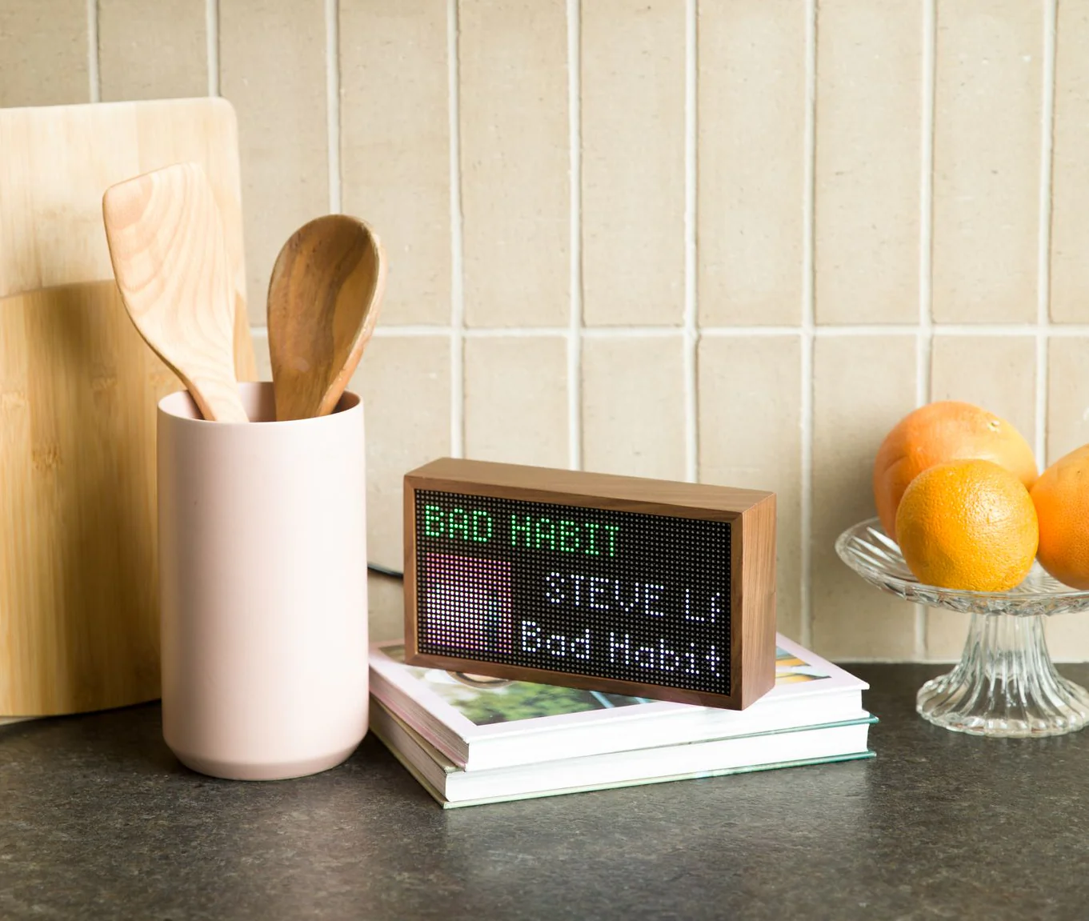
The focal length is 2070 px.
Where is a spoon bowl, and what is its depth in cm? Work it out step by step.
Position in the image: (322, 313)
Edges: (298, 417), (344, 214)
Size in pixels = √((344 − 298)² + (417 − 214)²) = 208 px
Real size ≈ 11.9 cm
Depth = focal length × real size / size in pixels = 2070 × 11.9 / 208 = 118.4 cm
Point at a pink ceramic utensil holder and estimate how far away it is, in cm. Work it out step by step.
Position in the image: (262, 586)
Edges: (259, 383), (266, 778)
Size in pixels = √((266 − 259)² + (778 − 383)²) = 395 px
Real size ≈ 21.6 cm
Depth = focal length × real size / size in pixels = 2070 × 21.6 / 395 = 113.2 cm
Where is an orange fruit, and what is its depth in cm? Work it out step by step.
Position in the image: (941, 447)
Edges: (874, 470), (1015, 430)
Size in pixels = √((1015 − 874)² + (470 − 430)²) = 147 px
Real size ≈ 8.9 cm
Depth = focal length × real size / size in pixels = 2070 × 8.9 / 147 = 125.3 cm
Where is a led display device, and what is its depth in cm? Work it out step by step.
Position in the image: (590, 579)
Edges: (407, 553), (773, 609)
Size in pixels = √((773 − 407)² + (609 − 553)²) = 370 px
Real size ≈ 21.2 cm
Depth = focal length × real size / size in pixels = 2070 × 21.2 / 370 = 118.6 cm
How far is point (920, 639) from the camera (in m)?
1.370
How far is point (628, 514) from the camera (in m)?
1.169
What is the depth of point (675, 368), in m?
1.340
